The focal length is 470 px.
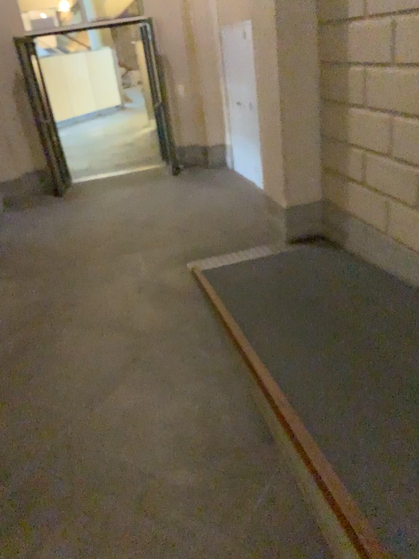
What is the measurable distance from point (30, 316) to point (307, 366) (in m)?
2.33

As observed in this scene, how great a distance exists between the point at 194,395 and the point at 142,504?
2.33ft

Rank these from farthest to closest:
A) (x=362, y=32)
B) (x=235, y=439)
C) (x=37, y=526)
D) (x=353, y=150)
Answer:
1. (x=353, y=150)
2. (x=362, y=32)
3. (x=235, y=439)
4. (x=37, y=526)

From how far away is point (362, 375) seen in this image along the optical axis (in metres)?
2.28

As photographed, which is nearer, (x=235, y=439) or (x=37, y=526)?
(x=37, y=526)

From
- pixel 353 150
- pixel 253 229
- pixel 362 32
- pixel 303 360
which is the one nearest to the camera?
pixel 303 360

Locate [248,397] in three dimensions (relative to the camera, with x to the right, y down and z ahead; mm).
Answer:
(218, 671, 2549)

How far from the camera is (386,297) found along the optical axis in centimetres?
302

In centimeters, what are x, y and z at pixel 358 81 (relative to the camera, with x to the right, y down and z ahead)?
(102, -131, 321)

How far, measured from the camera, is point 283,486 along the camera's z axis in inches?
79.7

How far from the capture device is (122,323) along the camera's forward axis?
11.3 feet

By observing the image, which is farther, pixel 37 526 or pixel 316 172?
pixel 316 172

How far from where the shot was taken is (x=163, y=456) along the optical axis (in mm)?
2268

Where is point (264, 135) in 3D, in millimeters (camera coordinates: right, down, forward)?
(483, -1199, 4094)

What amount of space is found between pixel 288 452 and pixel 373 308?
119 cm

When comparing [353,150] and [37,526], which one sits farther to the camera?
[353,150]

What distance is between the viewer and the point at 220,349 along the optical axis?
299cm

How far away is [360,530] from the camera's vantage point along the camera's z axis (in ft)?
4.79

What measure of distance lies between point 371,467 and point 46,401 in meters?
1.85

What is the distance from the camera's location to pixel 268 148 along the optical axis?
4109mm

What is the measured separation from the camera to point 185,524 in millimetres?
1935

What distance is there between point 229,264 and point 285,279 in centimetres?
65

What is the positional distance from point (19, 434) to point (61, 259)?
2430mm
